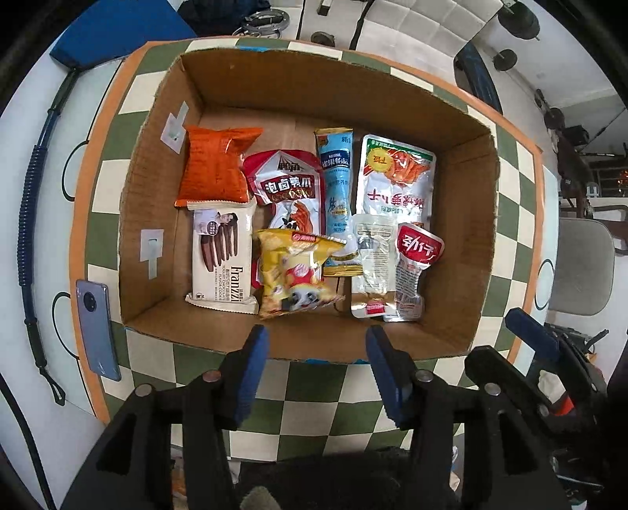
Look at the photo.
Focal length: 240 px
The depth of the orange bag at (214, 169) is 20.3 cm.
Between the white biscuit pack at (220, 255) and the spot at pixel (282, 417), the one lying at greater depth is the spot at pixel (282, 417).
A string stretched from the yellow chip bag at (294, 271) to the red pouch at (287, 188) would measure 9.0 cm.
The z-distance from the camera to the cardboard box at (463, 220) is 23.5 cm.
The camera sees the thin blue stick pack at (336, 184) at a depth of 24.5 cm.
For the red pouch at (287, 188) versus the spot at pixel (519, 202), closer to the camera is the red pouch at (287, 188).
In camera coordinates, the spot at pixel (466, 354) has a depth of 20.0 cm.
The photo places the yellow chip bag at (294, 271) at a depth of 22.0 cm.
